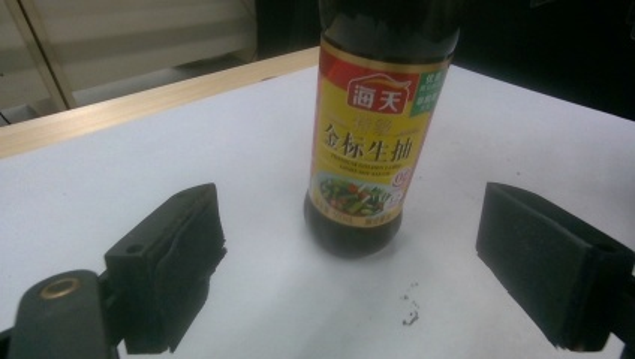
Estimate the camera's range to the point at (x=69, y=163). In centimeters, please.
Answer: 27
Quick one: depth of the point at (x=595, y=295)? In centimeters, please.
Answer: 6
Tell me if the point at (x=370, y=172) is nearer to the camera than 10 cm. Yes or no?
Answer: no
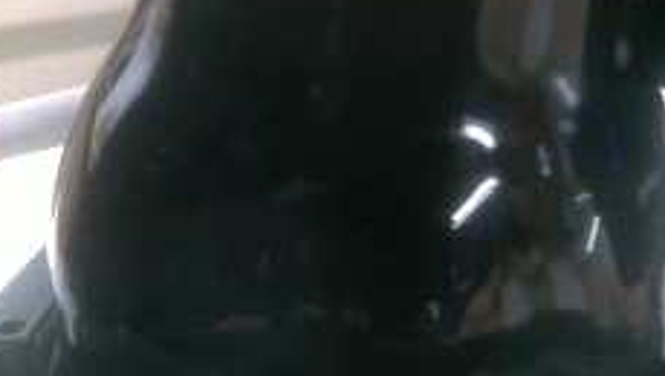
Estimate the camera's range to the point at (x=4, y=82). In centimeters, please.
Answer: 137
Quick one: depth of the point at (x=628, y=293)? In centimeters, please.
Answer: 6
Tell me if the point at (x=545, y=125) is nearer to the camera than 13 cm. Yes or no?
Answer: yes
